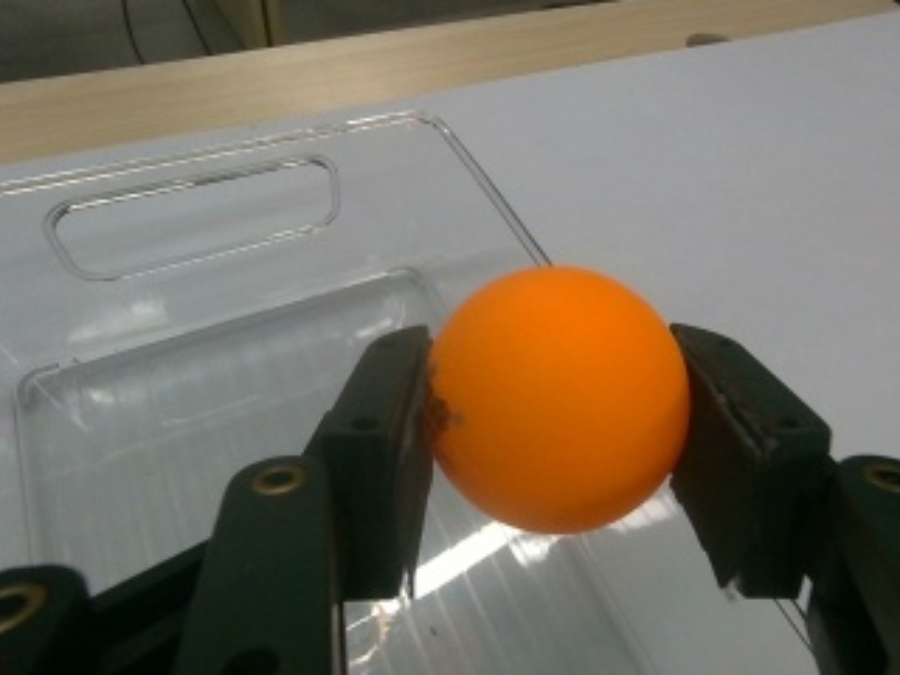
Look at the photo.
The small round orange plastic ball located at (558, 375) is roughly 3.3 centimetres across.
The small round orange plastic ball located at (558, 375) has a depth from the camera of 7.1 centimetres.
